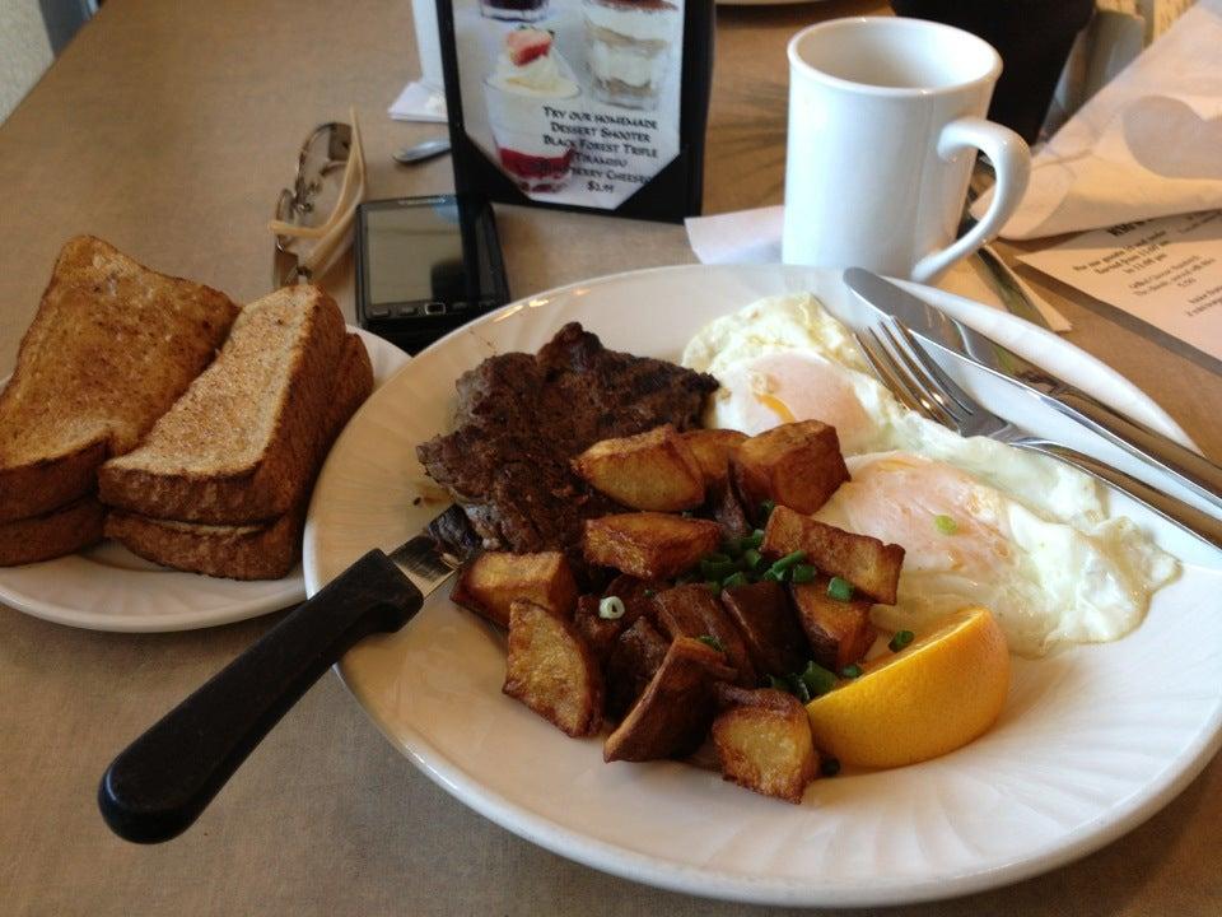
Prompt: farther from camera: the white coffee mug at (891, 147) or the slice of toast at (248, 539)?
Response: the white coffee mug

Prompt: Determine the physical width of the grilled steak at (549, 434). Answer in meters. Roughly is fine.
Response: 0.08 m

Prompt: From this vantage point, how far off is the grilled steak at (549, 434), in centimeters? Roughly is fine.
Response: 52 cm

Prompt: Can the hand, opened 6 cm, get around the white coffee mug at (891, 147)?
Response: no

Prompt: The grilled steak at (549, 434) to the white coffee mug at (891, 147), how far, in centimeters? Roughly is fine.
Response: 17 cm

